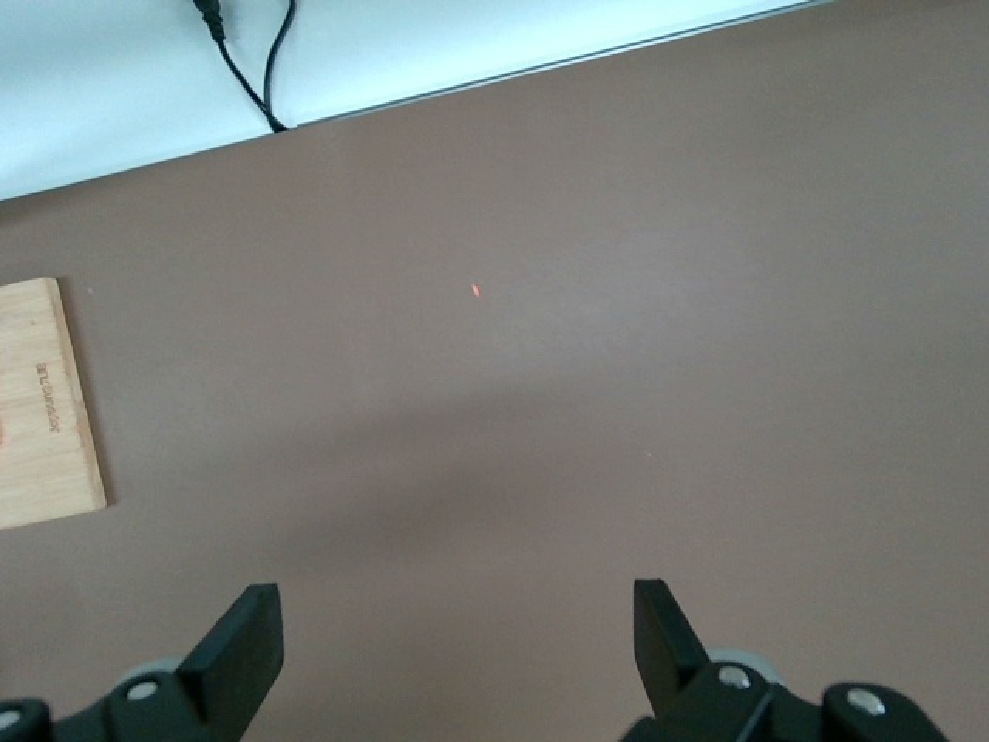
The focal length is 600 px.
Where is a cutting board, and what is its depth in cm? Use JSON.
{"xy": [50, 472], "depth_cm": 58.9}
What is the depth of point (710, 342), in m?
0.57
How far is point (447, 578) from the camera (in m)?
0.59
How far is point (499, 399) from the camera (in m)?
0.58
